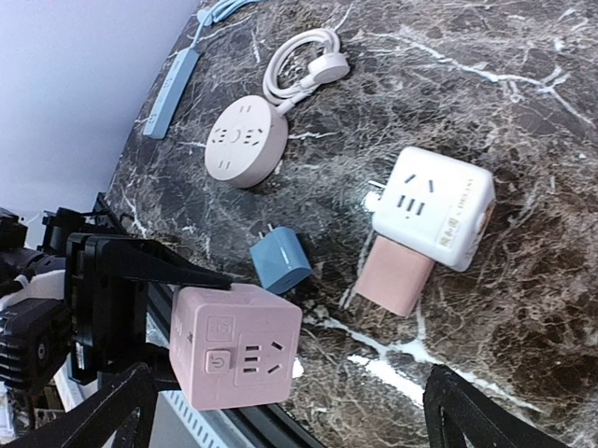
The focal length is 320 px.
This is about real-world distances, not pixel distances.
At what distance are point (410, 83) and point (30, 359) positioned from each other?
1.041 feet

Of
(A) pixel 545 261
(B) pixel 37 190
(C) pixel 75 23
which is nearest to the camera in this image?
(A) pixel 545 261

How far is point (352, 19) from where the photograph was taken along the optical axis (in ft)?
0.998

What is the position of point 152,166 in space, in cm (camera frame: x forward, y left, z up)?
(50.7, 23.5, 10.0)

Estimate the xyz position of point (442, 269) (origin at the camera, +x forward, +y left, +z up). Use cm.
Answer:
(20.3, -10.5, -3.1)

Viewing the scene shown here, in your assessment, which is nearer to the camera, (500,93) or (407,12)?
(500,93)

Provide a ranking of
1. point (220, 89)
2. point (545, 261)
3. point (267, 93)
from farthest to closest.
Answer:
point (220, 89) > point (267, 93) > point (545, 261)

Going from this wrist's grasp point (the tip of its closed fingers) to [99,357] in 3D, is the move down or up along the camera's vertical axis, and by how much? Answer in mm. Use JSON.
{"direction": "down", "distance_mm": 35}

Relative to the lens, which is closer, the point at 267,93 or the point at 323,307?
the point at 323,307

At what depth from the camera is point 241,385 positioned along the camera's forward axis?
0.149 m

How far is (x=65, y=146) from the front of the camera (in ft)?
1.906

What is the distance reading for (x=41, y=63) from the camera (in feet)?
1.545

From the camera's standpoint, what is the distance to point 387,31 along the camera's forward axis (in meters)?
0.272

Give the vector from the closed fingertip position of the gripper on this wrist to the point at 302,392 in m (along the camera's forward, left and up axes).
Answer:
(0.152, -0.010, -0.090)

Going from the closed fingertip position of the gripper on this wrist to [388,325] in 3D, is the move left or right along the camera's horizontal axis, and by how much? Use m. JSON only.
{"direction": "right", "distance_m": 0.071}

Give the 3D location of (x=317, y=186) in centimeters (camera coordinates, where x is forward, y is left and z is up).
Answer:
(28.5, -2.4, 3.5)

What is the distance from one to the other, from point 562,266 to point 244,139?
29.8 centimetres

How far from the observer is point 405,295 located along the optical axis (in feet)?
0.629

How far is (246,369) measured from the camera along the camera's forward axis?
150mm

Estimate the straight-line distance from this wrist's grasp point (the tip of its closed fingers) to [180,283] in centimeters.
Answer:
10.2

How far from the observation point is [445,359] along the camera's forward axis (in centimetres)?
18.6

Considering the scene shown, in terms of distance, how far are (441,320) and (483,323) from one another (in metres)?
0.030

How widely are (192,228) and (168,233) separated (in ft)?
0.196

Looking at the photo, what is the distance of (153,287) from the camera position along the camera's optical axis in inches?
16.59

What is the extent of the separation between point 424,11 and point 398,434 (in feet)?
1.217

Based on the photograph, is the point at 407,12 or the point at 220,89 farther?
the point at 220,89

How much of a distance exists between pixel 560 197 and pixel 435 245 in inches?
4.18
